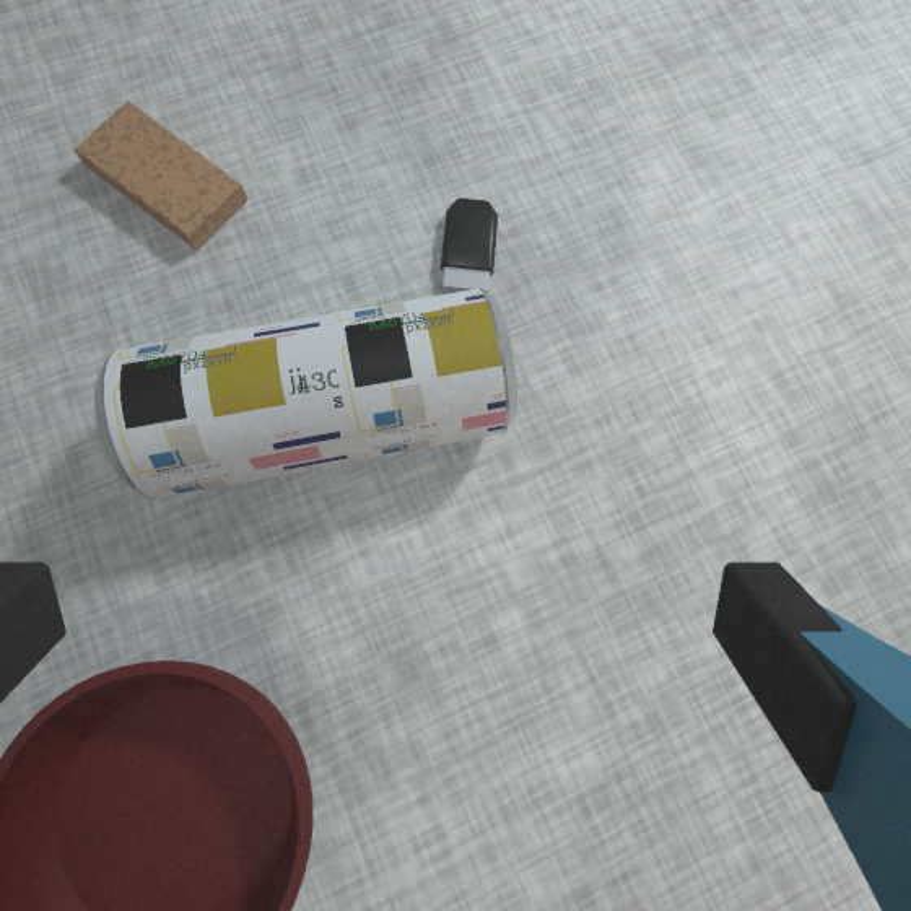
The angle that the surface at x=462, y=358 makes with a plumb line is 76°.
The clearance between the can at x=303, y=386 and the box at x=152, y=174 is 5.6 cm.
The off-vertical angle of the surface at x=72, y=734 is 26°.
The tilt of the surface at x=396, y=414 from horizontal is 45°.
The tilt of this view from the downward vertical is 13°.
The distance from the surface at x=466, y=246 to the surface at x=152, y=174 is 13.3 cm.
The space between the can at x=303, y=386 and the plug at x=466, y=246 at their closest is 1.9 cm.
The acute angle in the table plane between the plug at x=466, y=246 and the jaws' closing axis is 85°.
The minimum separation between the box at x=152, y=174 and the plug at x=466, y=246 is 8.6 cm.
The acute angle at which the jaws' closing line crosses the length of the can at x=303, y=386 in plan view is 12°.
